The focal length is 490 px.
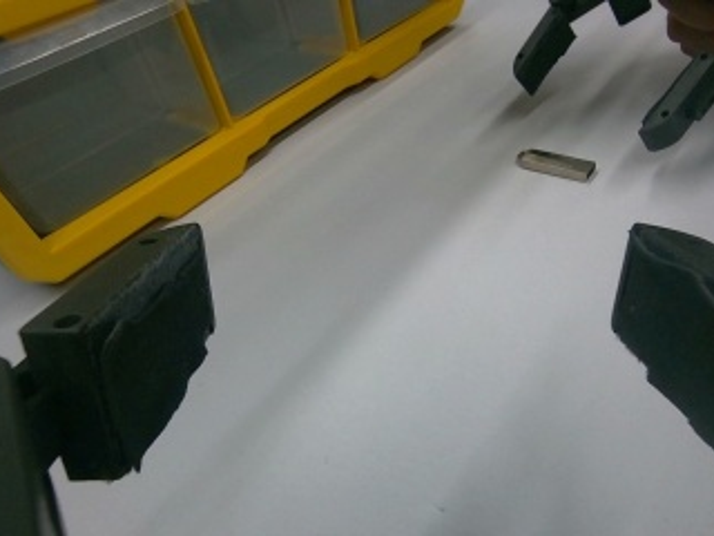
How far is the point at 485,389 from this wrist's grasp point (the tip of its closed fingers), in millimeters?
80

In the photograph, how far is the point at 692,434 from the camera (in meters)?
0.139

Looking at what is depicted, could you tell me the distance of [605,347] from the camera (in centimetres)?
16.6

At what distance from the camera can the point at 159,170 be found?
267 mm

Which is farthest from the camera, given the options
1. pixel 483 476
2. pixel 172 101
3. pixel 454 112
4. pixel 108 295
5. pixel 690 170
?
pixel 454 112

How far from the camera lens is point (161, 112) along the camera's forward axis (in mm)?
262

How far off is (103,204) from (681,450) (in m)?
0.265

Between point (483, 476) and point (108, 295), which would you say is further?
point (483, 476)

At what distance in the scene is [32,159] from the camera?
0.226m

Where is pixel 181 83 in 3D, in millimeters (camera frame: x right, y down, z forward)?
(-94, -99, 265)

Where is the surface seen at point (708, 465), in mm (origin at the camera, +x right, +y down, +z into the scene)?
(100, 56, 132)

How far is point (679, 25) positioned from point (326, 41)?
0.212 metres

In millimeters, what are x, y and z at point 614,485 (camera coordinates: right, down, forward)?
(73, 62, 133)

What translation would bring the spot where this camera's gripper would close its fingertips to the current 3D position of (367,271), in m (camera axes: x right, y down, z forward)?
(-0.006, 0.006, 0.110)

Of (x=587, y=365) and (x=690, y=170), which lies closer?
(x=587, y=365)

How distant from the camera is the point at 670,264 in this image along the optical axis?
0.244 feet

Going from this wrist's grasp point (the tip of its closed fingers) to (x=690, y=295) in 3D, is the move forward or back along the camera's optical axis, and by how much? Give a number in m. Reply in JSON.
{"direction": "back", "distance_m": 0.036}

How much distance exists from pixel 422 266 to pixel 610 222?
0.087 meters

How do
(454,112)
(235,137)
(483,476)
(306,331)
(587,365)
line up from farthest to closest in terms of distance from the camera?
(454,112) > (235,137) > (306,331) > (587,365) > (483,476)

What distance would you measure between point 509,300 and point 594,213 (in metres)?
0.068

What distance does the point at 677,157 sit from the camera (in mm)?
236

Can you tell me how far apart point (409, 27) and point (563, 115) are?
6.08 inches

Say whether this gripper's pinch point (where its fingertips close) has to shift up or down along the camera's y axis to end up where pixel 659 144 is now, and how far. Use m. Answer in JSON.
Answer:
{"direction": "up", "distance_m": 0.051}

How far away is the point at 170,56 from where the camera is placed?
254 mm

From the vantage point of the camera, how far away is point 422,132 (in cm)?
29.8

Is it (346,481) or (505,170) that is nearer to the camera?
(346,481)

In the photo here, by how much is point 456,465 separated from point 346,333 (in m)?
0.067
